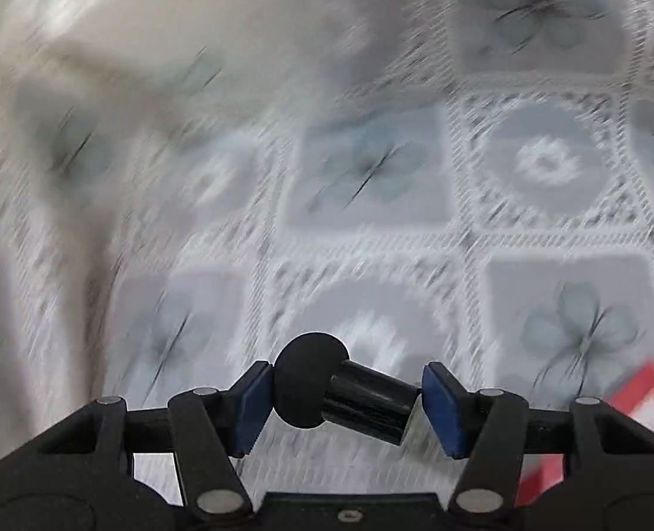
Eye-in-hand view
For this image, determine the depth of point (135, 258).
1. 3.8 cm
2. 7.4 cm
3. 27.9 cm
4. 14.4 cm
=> 3
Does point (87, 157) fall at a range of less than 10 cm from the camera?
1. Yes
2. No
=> 2
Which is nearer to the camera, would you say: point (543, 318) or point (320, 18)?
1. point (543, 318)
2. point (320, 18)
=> 1
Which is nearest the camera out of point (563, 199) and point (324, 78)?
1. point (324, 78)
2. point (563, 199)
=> 2
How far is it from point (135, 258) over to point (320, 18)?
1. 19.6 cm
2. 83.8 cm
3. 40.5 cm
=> 1
